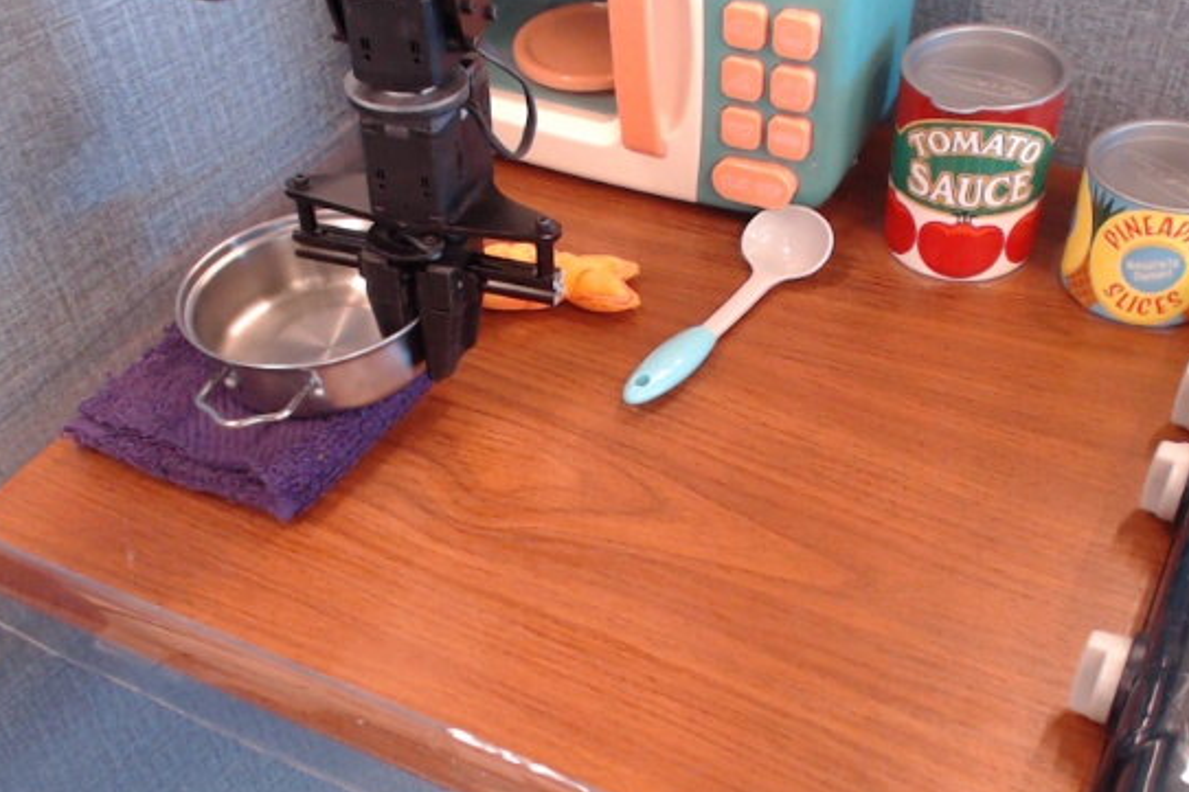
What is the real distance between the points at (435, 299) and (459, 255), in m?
0.018
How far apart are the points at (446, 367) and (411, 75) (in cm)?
10.8
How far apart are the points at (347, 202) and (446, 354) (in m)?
0.063
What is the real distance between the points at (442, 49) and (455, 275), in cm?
7.5
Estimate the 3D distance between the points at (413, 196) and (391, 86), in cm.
3.8
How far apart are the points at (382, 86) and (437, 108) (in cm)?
1.9
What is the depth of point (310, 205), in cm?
48.0
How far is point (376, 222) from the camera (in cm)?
47.7
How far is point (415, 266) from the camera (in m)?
0.478
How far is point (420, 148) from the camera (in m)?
0.440
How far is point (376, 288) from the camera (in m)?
0.477
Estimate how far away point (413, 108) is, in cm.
42.6
